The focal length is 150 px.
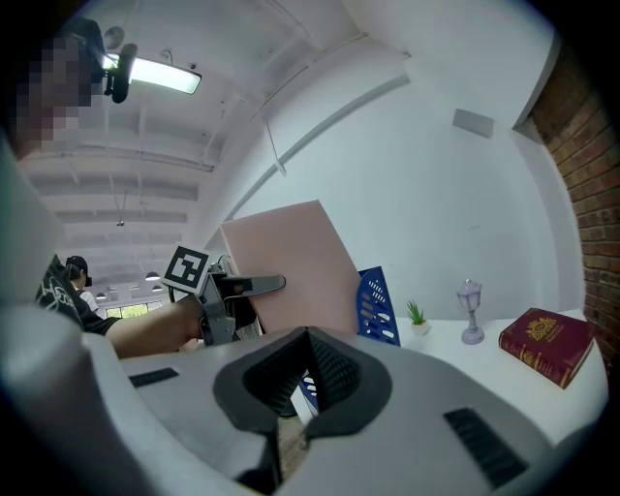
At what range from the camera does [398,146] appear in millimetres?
663

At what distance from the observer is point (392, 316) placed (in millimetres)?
308

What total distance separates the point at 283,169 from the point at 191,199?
2.877 metres

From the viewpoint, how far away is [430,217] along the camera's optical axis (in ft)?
2.009

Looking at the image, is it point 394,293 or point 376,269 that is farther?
point 394,293

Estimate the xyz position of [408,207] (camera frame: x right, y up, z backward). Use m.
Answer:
(0.512, 0.226, -0.675)

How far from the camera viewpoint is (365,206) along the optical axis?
81.2 centimetres

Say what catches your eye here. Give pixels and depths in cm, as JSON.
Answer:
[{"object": "file holder", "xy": [377, 304], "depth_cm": 30.4}, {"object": "folder", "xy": [291, 271], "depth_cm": 26.9}]

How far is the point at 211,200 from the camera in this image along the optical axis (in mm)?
2132

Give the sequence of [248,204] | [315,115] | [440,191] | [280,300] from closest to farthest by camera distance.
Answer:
1. [280,300]
2. [440,191]
3. [315,115]
4. [248,204]

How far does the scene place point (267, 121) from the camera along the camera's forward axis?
4.129 feet

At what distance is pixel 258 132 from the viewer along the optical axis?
1355mm

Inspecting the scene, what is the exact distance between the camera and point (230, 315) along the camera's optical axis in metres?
0.211

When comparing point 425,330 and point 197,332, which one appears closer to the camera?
point 197,332

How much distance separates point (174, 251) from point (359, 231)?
33.13 inches

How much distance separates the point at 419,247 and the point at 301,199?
85.4cm

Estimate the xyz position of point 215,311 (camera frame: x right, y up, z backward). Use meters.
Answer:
(-0.133, -0.084, -0.173)

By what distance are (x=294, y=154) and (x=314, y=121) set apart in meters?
0.312
